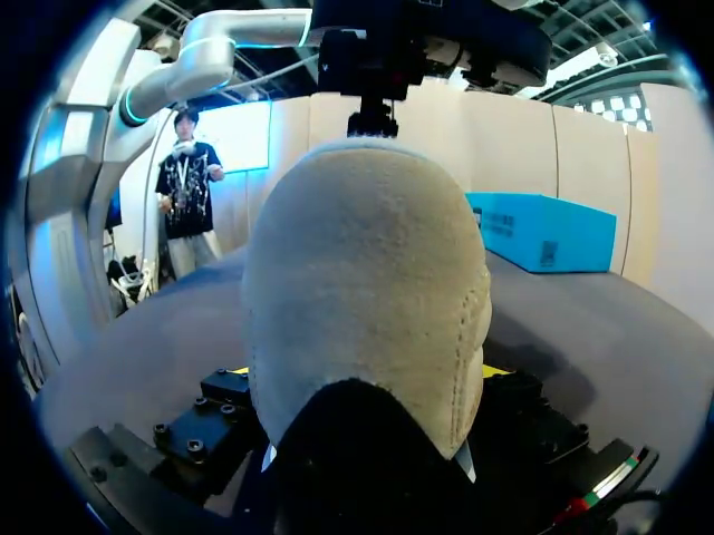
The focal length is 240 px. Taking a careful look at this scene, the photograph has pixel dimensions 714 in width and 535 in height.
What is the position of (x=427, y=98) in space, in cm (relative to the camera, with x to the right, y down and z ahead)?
(42.0, -133.4, 138.3)

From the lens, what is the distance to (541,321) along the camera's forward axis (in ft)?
0.658

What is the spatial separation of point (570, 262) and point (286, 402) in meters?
0.511

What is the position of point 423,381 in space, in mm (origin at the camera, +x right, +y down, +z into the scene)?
(12, 26, 52)

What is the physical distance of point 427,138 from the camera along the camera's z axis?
58.77 inches

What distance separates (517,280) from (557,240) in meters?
0.133

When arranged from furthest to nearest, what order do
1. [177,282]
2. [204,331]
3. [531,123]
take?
[531,123]
[177,282]
[204,331]

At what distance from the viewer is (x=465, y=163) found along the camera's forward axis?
1606 millimetres

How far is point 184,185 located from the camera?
1050 mm

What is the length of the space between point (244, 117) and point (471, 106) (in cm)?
192.4

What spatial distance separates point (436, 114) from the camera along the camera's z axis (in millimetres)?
1438

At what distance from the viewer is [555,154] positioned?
1.334m

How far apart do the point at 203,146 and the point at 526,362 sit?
5.917 feet

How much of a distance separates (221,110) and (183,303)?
2.208 m

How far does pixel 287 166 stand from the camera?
70.39 inches

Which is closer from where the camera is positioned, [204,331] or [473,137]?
[204,331]

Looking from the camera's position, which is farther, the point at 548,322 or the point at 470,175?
the point at 470,175

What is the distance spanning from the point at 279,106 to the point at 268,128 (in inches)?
9.47

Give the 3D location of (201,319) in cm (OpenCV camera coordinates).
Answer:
(-18.8, 5.0, 20.5)

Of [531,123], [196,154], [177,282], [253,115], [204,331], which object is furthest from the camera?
[253,115]

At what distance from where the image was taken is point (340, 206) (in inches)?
2.11

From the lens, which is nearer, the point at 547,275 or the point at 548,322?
the point at 548,322

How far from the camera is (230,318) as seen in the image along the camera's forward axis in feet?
0.701
